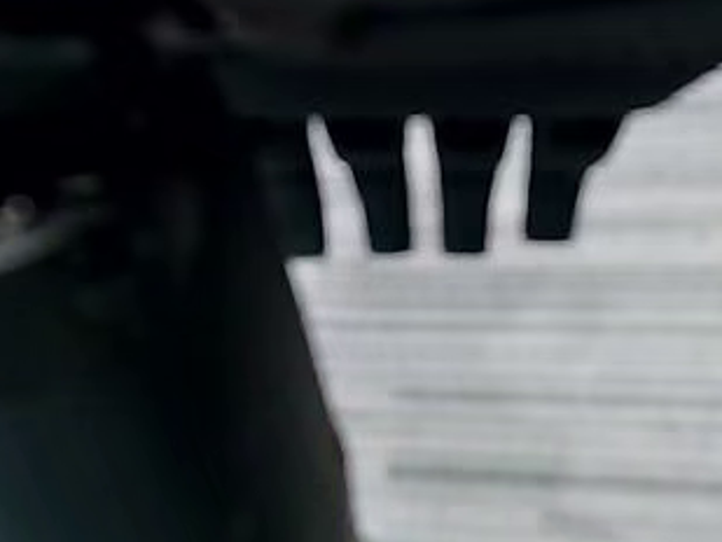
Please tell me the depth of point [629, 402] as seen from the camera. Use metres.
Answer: 0.608 metres.
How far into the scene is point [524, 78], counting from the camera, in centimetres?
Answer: 6.8 centimetres.
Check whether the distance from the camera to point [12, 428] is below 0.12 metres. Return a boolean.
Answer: True
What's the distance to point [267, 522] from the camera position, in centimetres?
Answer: 8.6 centimetres.
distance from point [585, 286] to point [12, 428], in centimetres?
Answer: 63.4 centimetres.
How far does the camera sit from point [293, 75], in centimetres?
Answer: 6.9 centimetres.
